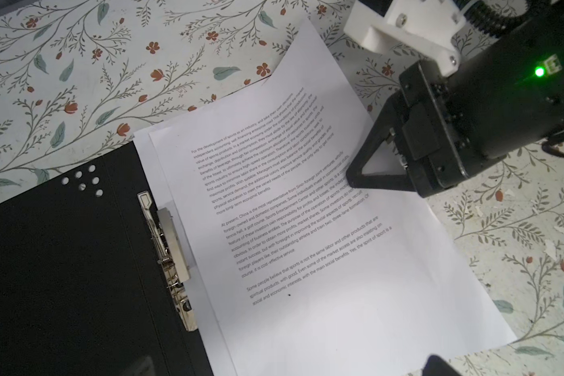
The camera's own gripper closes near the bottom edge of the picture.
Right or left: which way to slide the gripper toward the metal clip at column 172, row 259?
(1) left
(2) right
1
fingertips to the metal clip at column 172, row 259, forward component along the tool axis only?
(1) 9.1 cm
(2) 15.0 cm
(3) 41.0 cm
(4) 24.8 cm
2
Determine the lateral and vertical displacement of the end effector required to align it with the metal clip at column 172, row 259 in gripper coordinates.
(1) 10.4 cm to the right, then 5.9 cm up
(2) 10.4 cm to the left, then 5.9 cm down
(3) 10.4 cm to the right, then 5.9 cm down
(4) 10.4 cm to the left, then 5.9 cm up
2
